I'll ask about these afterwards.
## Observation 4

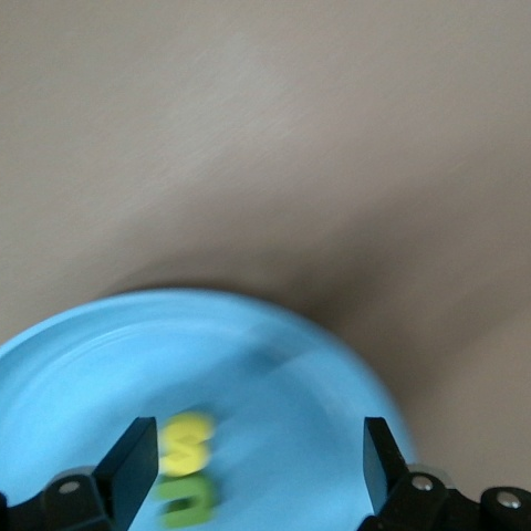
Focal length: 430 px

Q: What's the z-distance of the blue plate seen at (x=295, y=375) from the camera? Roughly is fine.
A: approximately 7 inches
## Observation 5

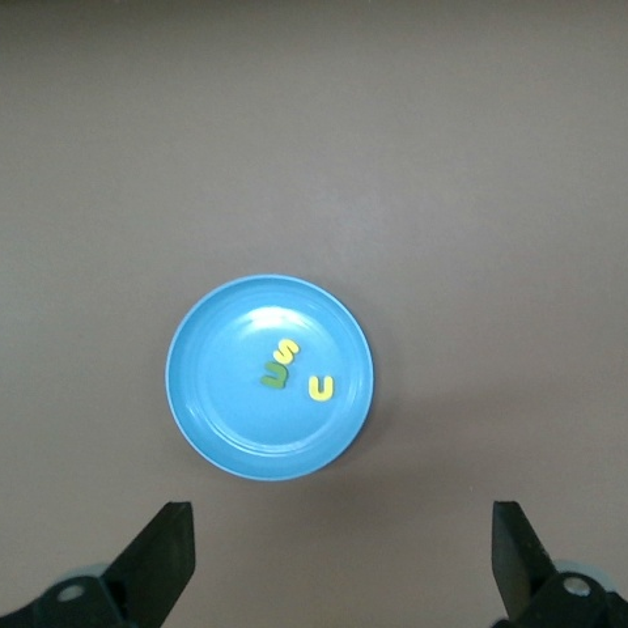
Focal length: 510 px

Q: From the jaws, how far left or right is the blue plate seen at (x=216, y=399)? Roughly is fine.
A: 6 inches left
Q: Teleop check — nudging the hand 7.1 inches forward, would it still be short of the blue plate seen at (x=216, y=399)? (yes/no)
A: yes
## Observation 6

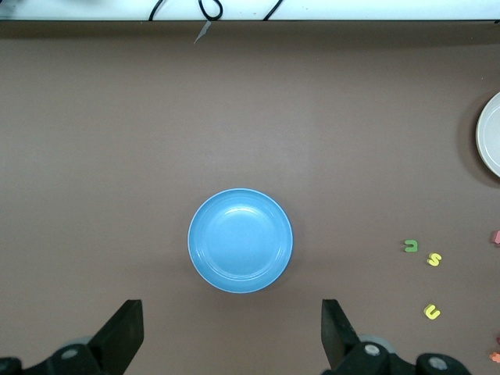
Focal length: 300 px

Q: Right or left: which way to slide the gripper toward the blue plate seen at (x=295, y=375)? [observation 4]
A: right
